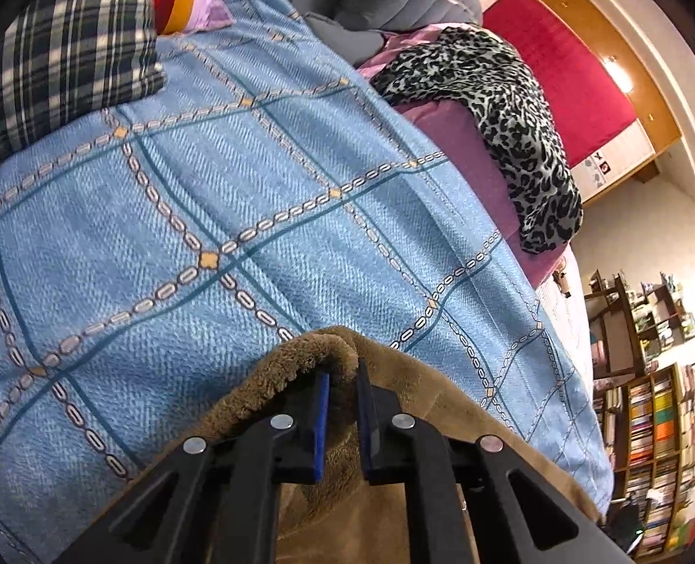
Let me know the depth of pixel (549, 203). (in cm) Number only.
59.6
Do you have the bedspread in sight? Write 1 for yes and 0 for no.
1
